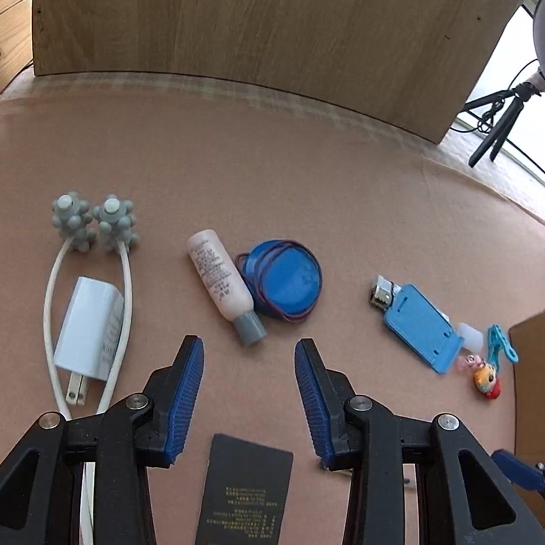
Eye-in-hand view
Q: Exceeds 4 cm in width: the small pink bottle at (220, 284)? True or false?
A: false
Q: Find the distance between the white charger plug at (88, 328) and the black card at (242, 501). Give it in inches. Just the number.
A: 5.1
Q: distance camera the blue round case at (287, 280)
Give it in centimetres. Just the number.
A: 18.3
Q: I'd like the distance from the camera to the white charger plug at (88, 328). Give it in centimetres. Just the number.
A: 12.8
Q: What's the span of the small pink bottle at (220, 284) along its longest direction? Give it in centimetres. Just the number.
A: 7.2
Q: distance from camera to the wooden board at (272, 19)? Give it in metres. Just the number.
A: 0.236
